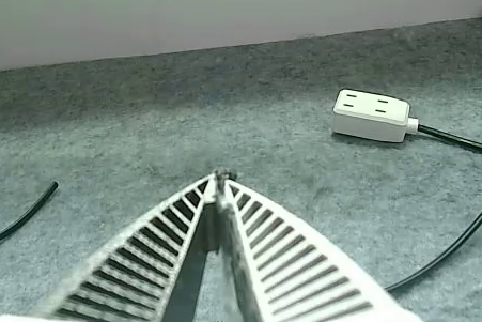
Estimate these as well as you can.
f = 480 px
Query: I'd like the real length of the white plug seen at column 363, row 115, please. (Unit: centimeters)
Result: ~5.7 centimetres
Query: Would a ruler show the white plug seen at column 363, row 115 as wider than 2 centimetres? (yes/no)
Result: Yes
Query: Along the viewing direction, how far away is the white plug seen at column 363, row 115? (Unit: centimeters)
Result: ~32.4 centimetres
